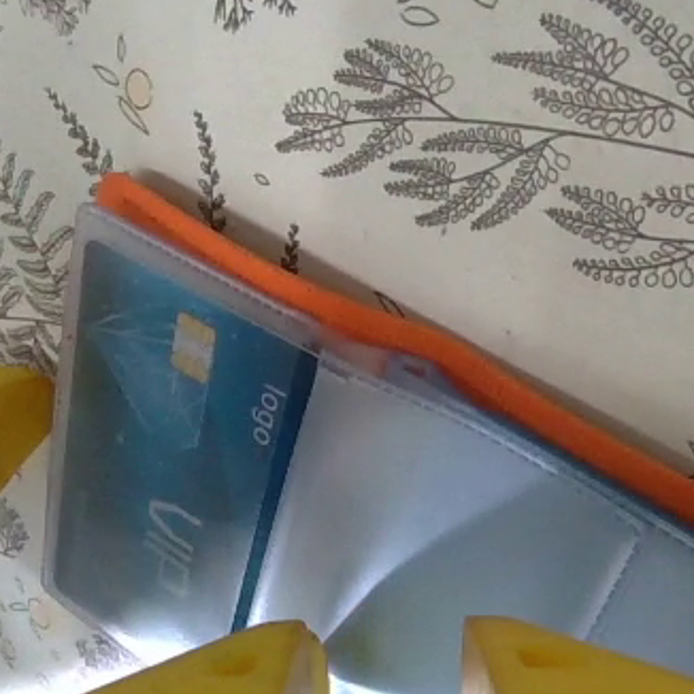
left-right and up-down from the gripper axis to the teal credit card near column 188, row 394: left 3.3cm, then up 0.2cm
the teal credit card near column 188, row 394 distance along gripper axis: 5.8cm
